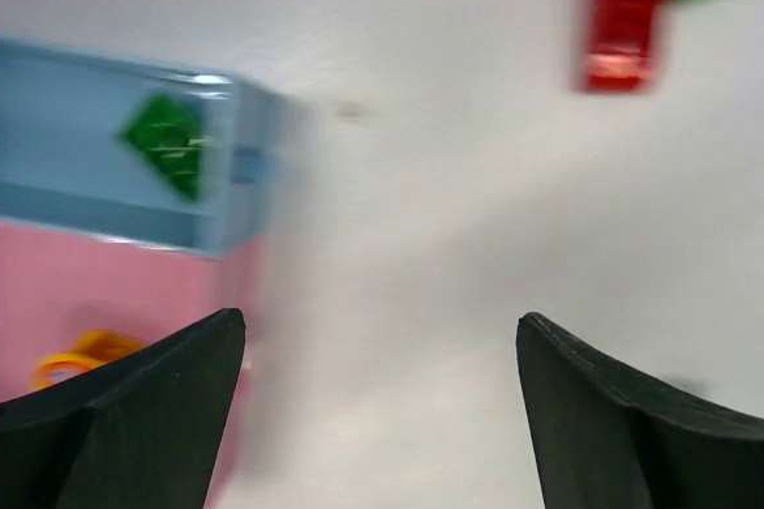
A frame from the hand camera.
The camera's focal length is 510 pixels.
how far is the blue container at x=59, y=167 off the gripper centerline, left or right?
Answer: 175 mm left
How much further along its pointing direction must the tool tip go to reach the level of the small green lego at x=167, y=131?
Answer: 134 mm
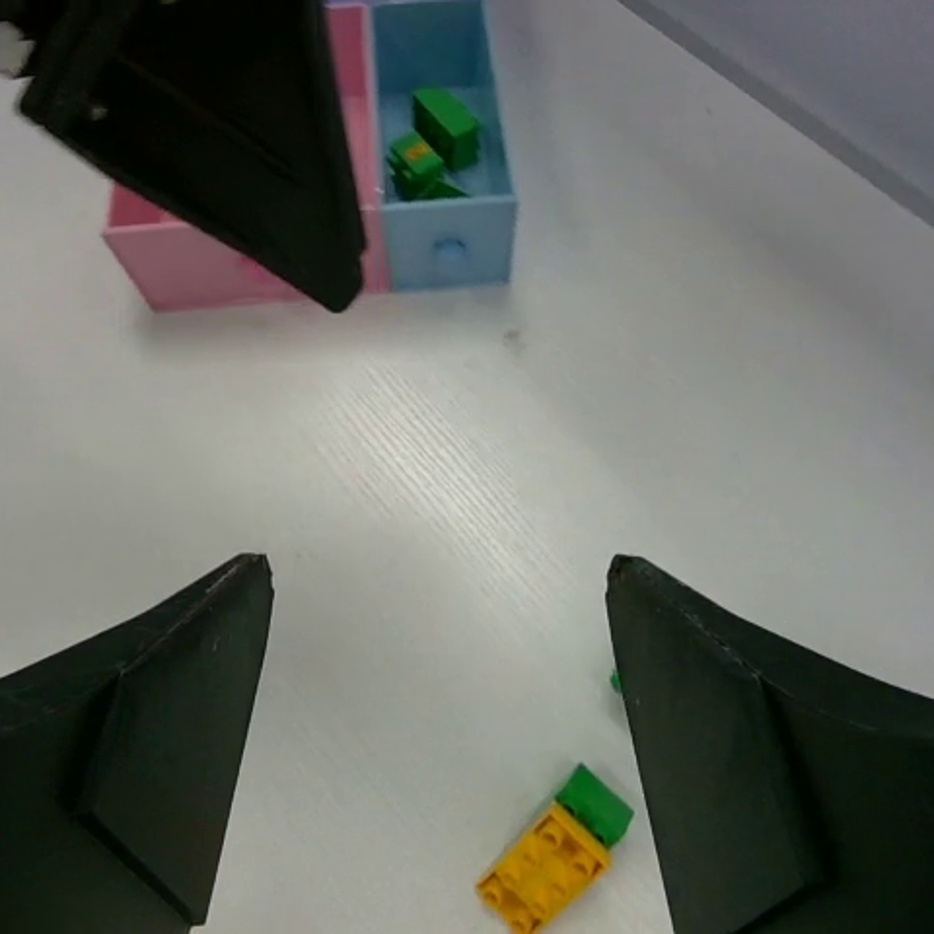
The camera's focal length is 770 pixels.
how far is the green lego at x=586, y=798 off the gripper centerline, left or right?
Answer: 65 mm right
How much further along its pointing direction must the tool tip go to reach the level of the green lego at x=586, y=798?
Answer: 25 mm
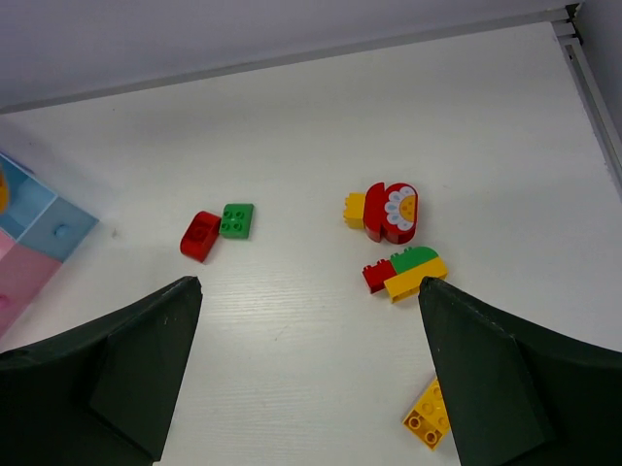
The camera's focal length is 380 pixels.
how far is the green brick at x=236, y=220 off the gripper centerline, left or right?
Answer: 89 mm left
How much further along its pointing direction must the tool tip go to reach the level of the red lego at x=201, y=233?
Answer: 225 mm
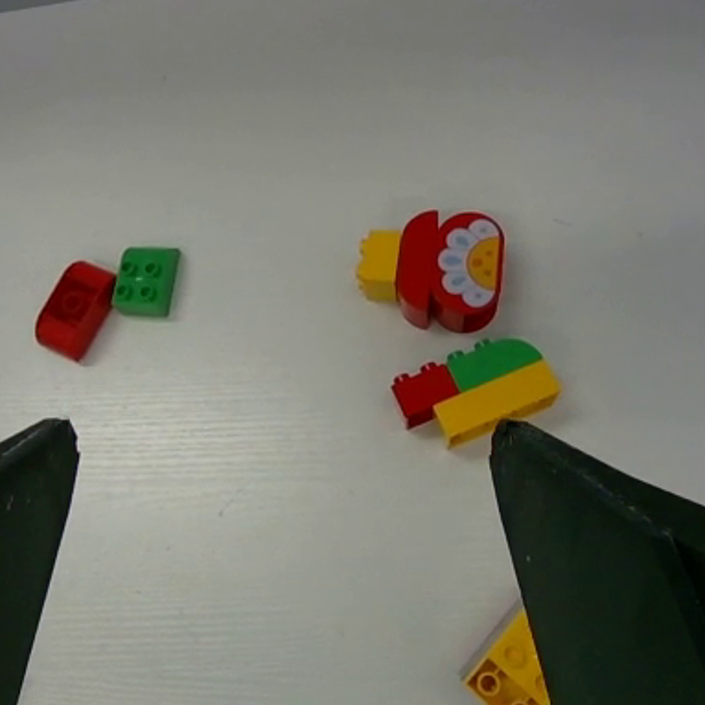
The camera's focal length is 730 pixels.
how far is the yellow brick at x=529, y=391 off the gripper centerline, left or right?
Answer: 128 mm right
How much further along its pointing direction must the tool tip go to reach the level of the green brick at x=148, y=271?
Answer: 247 mm
